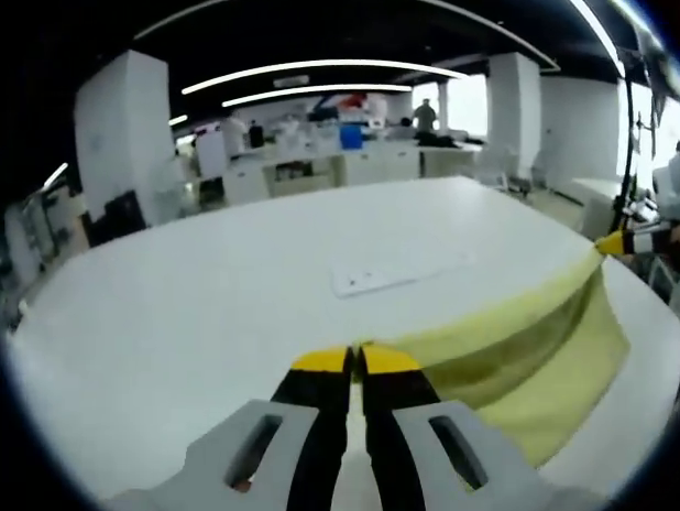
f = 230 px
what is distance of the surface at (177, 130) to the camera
4.45 metres
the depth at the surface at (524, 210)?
0.59 metres
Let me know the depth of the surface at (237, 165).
2.06 metres
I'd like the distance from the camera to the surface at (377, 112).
5.32 metres
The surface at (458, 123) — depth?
4.53 metres
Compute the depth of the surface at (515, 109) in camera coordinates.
2.47 metres
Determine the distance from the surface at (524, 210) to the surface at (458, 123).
5.47 metres
